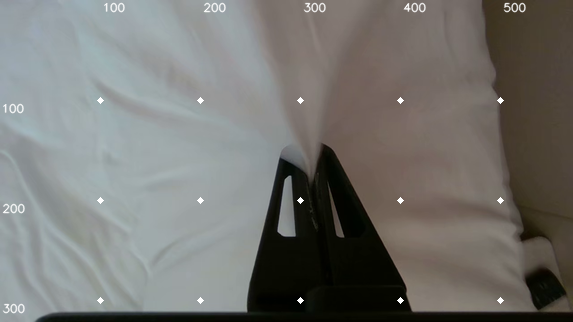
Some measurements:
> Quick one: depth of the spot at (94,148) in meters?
The spot at (94,148) sits about 0.354 m away.
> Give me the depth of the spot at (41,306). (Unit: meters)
0.357 m or so.
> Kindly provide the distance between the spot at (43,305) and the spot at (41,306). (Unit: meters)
That's roughly 0.003 m.
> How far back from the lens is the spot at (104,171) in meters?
0.355 m.
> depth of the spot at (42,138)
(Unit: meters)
Estimated at 0.352 m.
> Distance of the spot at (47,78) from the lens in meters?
I'd estimate 0.350 m.
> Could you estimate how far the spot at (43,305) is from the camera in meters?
Roughly 0.357 m from the viewpoint.
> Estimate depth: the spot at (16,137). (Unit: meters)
It's roughly 0.351 m from the lens.
